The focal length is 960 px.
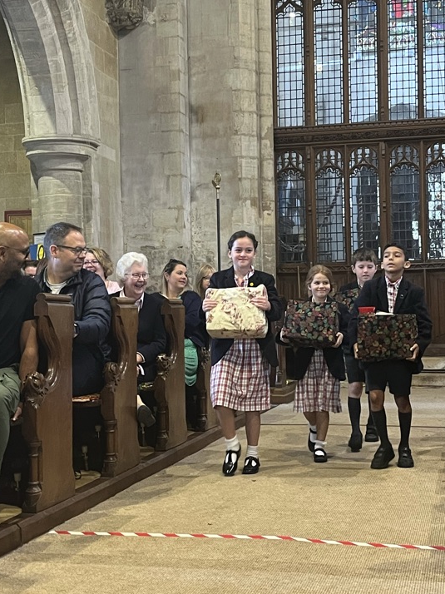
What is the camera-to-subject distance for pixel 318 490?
5071mm

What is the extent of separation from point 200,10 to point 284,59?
1.43m

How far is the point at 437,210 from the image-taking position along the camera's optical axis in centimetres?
1307

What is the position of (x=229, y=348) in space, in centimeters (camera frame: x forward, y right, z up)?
(574, 4, -31)

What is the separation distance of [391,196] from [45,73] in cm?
501

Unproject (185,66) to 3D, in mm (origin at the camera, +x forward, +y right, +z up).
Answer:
(13189, -507, 3198)

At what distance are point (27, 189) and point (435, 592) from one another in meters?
11.0

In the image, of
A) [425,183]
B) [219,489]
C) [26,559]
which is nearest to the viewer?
[26,559]

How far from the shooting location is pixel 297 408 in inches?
239

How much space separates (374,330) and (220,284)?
97 cm

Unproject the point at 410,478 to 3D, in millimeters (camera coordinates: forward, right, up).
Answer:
(5373, 1054, -1019)

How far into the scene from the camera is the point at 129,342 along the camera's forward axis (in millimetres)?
5341

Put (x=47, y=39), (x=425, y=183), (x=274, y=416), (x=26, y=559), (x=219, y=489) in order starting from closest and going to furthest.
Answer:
(x=26, y=559), (x=219, y=489), (x=274, y=416), (x=47, y=39), (x=425, y=183)

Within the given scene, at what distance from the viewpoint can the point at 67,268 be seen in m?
5.16

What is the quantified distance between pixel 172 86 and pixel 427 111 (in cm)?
356

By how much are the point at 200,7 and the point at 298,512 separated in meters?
10.0

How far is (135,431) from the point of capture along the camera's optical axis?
543cm

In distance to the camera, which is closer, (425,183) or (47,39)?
(47,39)

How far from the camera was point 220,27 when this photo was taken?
13122mm

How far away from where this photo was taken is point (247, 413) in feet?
18.7

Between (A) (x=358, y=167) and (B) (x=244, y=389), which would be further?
(A) (x=358, y=167)

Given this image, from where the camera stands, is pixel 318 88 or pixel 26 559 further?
pixel 318 88

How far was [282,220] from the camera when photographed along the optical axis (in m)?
13.6
